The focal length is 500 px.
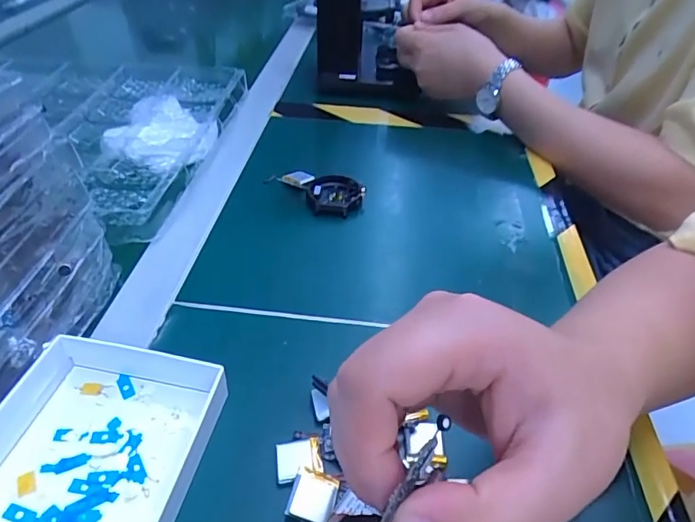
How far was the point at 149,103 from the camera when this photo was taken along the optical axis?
0.55 m

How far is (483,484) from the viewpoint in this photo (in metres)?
0.14

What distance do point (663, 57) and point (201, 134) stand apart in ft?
1.55

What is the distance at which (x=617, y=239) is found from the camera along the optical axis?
609 mm

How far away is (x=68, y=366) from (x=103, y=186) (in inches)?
7.33

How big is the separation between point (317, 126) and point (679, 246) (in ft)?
1.28

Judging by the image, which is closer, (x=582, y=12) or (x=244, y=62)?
(x=582, y=12)

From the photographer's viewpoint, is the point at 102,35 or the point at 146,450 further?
the point at 102,35

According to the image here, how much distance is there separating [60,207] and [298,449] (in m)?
0.20

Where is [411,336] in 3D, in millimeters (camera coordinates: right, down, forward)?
(19, 22, 144)

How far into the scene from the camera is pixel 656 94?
50.3 cm

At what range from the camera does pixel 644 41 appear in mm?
534

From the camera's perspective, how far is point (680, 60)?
18.51 inches

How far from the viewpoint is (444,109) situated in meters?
0.58

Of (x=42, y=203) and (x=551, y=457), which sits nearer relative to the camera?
(x=551, y=457)

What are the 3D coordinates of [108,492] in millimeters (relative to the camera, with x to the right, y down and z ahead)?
(-116, 112, 241)

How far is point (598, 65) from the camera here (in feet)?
2.00

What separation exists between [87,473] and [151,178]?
0.849 feet

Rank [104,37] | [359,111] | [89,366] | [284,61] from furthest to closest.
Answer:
[104,37], [284,61], [359,111], [89,366]

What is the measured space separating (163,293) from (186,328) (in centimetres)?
3.7

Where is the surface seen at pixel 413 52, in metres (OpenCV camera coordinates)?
(0.076, -0.240, 0.571)

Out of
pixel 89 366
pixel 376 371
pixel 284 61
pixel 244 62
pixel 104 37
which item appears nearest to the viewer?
pixel 376 371

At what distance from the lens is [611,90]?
0.58 meters
